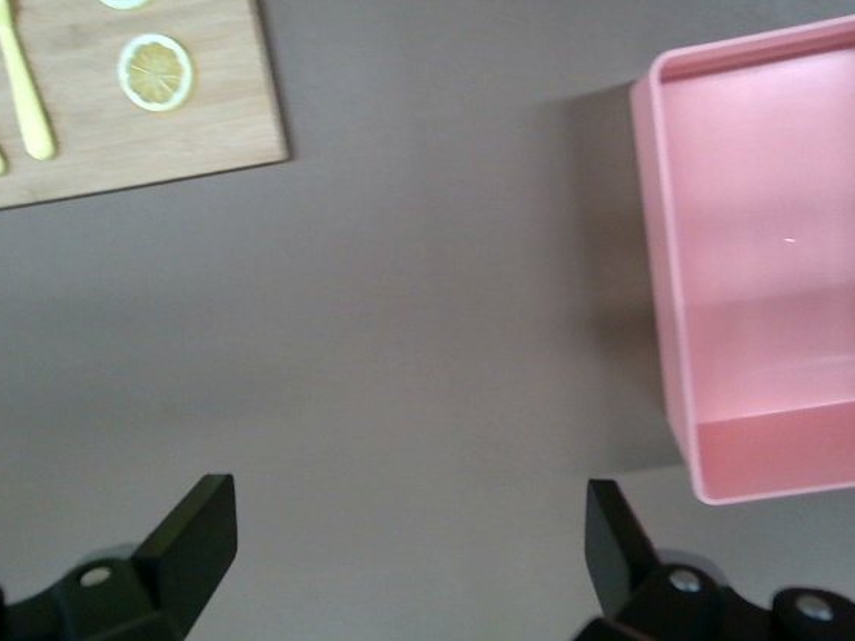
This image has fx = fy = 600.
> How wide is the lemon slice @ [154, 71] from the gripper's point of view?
Probably around 6.0 cm.
